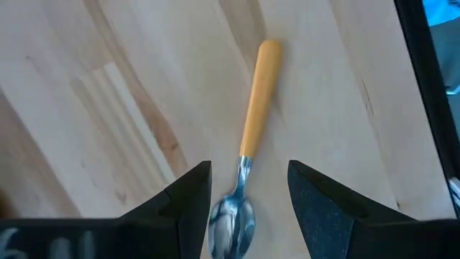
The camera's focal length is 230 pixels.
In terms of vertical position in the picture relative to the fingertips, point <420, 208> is further down.
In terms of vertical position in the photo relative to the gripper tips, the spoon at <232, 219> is further down.
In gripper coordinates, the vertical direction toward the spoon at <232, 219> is down.
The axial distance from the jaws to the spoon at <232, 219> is 2.7 inches.
